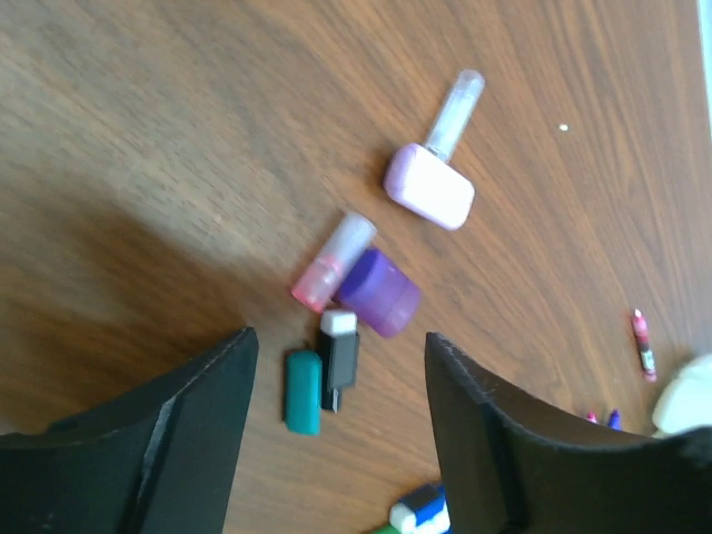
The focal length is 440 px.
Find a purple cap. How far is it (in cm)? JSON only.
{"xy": [376, 289], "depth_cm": 16.8}
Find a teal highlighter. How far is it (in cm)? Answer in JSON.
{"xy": [303, 397], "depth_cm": 16.3}
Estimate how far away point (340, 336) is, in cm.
16.6
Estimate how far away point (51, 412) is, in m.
0.12
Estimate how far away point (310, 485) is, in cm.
18.8
